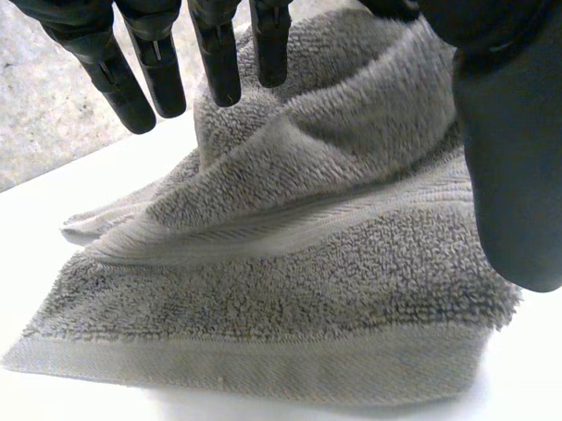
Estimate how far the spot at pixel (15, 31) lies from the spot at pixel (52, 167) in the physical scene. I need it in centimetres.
Between the spot at pixel (52, 167) and the spot at pixel (15, 31), the distance is 20.8 cm.
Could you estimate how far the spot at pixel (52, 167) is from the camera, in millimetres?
From the lens, the spot at pixel (52, 167) is about 606 mm away.
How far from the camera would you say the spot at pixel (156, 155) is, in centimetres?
The depth of the spot at pixel (156, 155) is 56.1 cm.
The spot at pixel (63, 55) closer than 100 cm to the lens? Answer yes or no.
Yes.
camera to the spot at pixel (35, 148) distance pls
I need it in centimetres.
Along the camera's viewing axis, the spot at pixel (35, 148) is 58.8 cm out.
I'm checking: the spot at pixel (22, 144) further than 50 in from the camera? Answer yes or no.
No.
